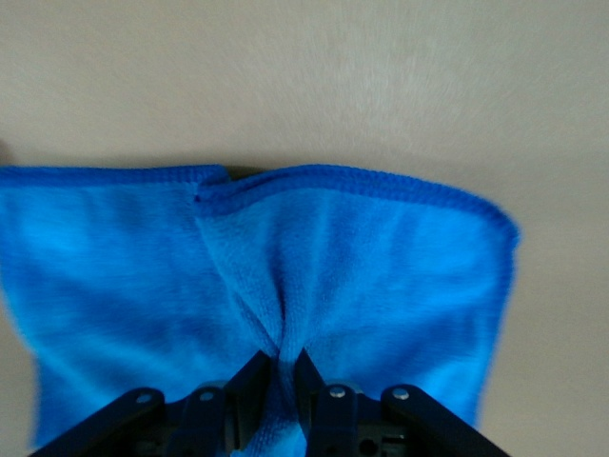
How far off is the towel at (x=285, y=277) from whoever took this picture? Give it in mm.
The towel at (x=285, y=277) appears at a camera distance of 149 millimetres.
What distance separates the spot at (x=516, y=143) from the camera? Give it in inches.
From the viewpoint of this photo, the spot at (x=516, y=143) is 6.3 inches away.
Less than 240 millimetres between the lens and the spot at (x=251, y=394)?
Yes
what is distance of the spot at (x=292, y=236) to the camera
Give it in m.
The spot at (x=292, y=236) lies at roughly 0.151 metres from the camera.
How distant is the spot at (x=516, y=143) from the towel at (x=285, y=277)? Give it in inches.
From the towel at (x=285, y=277) to the spot at (x=516, y=143) it is 4.6 inches.
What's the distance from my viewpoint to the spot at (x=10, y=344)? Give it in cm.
The z-distance from the camera to the spot at (x=10, y=344) is 18.2 centimetres.
